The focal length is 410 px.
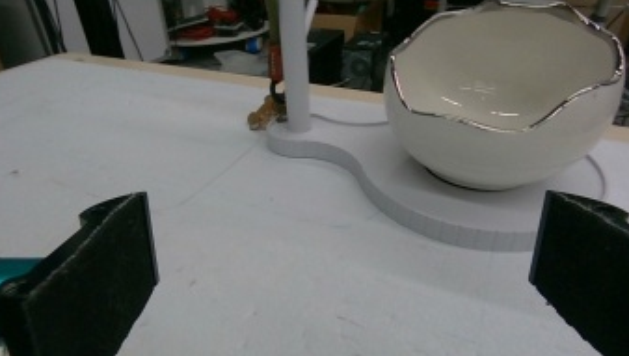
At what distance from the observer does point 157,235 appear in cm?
25.8

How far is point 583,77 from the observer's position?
0.893 feet

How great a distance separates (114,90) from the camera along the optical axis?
494 mm

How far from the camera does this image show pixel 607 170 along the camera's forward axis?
1.008 feet

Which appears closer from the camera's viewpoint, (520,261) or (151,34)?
(520,261)

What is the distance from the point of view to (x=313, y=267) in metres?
0.232

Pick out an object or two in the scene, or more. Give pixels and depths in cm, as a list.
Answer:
- post (291, 53): 31.6 cm
- bowl (501, 99): 31.1 cm

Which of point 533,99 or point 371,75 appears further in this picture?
point 371,75

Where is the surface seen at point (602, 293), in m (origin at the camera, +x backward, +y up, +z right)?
(-0.075, -0.021, 0.052)

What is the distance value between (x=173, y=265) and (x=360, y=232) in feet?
0.380

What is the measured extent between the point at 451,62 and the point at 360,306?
0.198 meters

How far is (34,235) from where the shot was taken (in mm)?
260

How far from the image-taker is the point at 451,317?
0.660ft

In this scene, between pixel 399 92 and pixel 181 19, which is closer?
pixel 399 92

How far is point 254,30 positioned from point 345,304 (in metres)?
3.028

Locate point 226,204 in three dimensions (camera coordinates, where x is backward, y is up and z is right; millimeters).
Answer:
(-285, -19, -63)

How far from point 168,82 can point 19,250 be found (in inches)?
12.15

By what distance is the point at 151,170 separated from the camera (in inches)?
12.89
